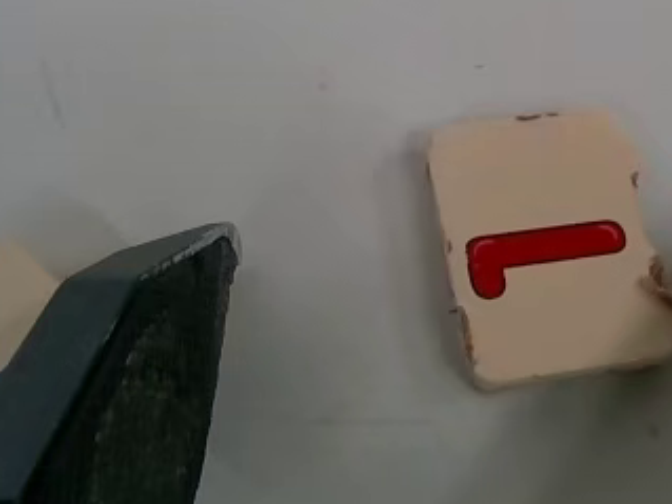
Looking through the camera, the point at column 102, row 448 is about 2.7 inches away.
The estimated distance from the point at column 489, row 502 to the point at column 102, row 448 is 1.8 inches.
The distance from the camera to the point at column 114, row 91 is 4.7 inches.
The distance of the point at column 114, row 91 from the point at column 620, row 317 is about 2.9 inches.
